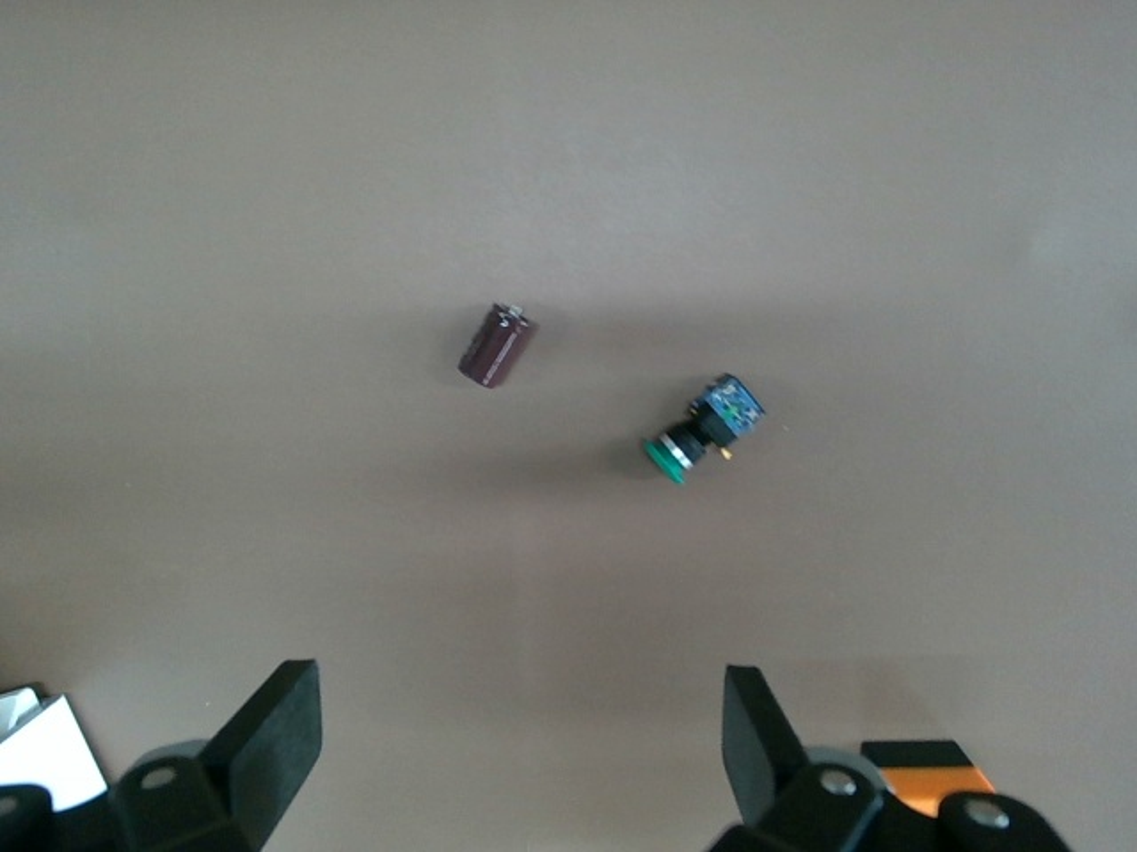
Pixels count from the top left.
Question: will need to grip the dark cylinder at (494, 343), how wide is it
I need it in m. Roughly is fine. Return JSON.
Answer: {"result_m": 0.03}

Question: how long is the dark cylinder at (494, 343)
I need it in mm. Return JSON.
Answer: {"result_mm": 56}

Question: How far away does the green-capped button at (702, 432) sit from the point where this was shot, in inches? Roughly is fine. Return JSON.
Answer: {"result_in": 18}

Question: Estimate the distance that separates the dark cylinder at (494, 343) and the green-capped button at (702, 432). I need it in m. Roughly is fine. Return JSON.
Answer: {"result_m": 0.15}

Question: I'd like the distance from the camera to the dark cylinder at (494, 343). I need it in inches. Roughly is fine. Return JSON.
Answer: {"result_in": 18}

